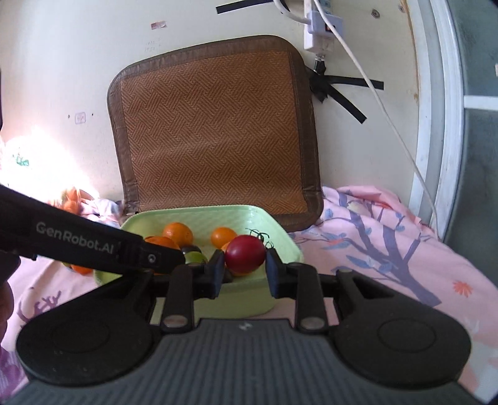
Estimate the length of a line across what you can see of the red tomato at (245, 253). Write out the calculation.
Actual size ≈ 2.4 cm
Edges: (245, 235), (245, 274)
Size in pixels = 274 − 235 = 39 px
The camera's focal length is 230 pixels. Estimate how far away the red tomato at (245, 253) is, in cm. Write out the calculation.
Distance = focal length × actual size / size in pixels = 230 × 2.4 / 39 = 14.2 cm
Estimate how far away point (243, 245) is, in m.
0.133
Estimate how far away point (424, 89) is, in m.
0.336
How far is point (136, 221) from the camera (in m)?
0.267
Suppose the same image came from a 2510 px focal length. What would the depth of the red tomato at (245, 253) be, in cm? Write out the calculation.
Distance = focal length × actual size / size in pixels = 2510 × 2.4 / 39 = 154.5 cm
